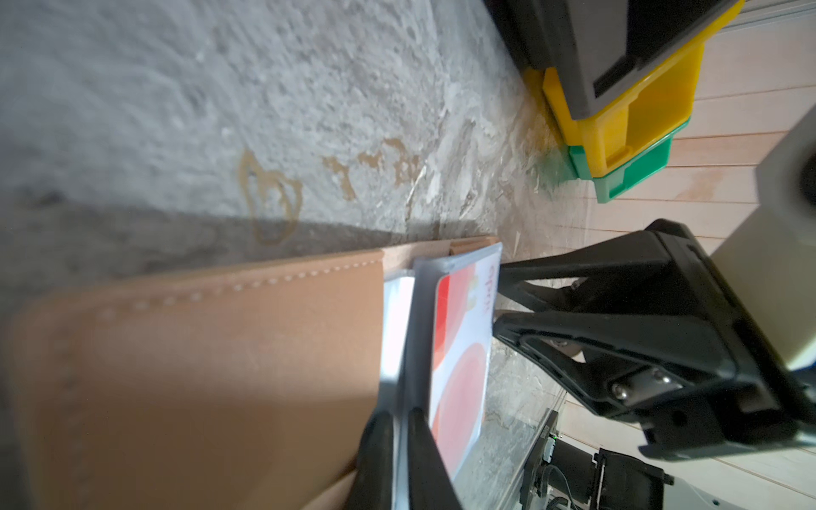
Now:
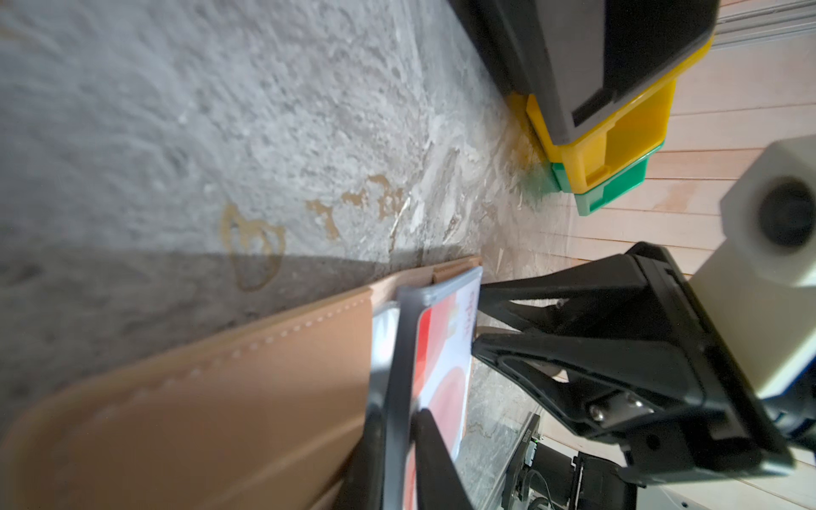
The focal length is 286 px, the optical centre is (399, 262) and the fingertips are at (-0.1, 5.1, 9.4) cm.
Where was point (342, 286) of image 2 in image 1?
[358, 248]
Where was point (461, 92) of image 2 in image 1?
[477, 61]
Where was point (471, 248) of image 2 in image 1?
[488, 227]
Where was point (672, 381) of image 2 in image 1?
[704, 355]
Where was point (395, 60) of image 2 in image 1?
[410, 19]
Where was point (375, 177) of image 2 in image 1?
[391, 141]
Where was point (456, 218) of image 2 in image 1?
[473, 193]
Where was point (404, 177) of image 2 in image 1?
[420, 143]
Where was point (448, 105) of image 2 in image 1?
[463, 73]
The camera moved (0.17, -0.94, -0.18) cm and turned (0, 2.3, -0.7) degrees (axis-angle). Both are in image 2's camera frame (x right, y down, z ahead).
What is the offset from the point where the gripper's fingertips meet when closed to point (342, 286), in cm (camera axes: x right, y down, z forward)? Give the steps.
In image 1: (358, 248)
Lens distortion: small, but non-square pixels can throw off triangulation
Estimated depth ≈ 8.0 cm
Right of the camera = (x − centre x) × depth / focal length = (342 − 399) × 8.0 / 286 = -1.6 cm
Down from the camera = (y − centre y) × depth / focal length = (286 − 262) × 8.0 / 286 = 0.7 cm
Offset = (right, down, depth) − fingertips = (-1.6, 0.7, 8.0) − (-0.1, 5.1, 9.4) = (-1.5, -4.4, -1.4) cm
Between the fingers? no
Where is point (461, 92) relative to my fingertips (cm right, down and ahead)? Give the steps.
In image 1: (477, 61)
Lens distortion: small
Without the rotation = (477, 61) rotated by (0, -2.3, 0.7) degrees = (467, 64)
Shift in y = 64 − 92 = -28 px
Pixels from centre = 64 − 262 = -198 px
Depth = (focal length × move down − pixels from centre × move ahead) / shift = (286 × (-0.94) − (-198) × (-0.18)) / (-28) = (-268.84 − 35.64) / (-28) = -304.48 / (-28) = 10.9 cm
Right of the camera ≈ 2.4 cm
Down from the camera ≈ -6.1 cm
Offset = (right, down, depth) − fingertips = (2.4, -6.1, 10.9) − (-0.1, 5.1, 9.4) = (2.5, -11.2, 1.5) cm
Between the fingers? no
